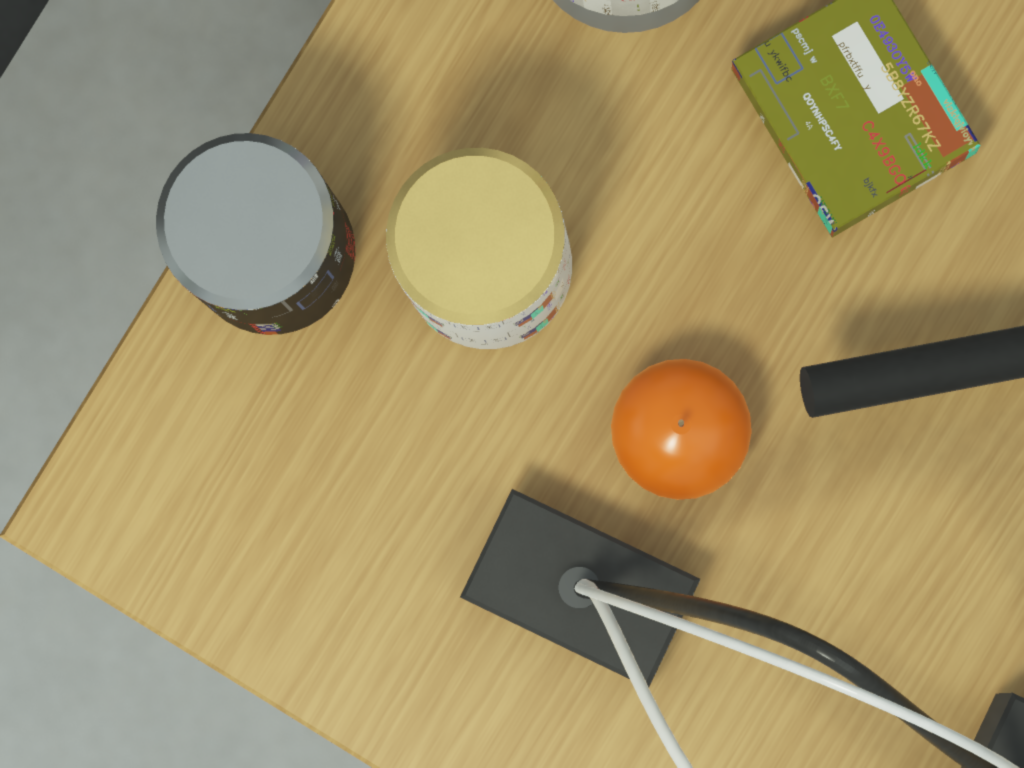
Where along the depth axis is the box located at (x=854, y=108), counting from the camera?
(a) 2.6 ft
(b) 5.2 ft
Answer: (b) 5.2 ft
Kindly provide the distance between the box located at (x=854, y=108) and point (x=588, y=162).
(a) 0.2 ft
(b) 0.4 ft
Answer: (b) 0.4 ft
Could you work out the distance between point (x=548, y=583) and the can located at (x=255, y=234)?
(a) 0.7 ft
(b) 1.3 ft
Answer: (a) 0.7 ft
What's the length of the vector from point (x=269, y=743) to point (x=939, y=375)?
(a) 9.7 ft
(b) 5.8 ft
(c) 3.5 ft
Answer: (c) 3.5 ft
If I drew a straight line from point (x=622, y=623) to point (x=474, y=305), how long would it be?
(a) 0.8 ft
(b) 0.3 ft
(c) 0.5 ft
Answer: (c) 0.5 ft
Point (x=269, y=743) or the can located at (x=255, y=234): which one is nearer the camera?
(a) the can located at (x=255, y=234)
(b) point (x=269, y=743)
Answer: (a) the can located at (x=255, y=234)
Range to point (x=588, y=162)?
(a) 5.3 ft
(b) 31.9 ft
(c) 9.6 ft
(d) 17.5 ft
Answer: (a) 5.3 ft
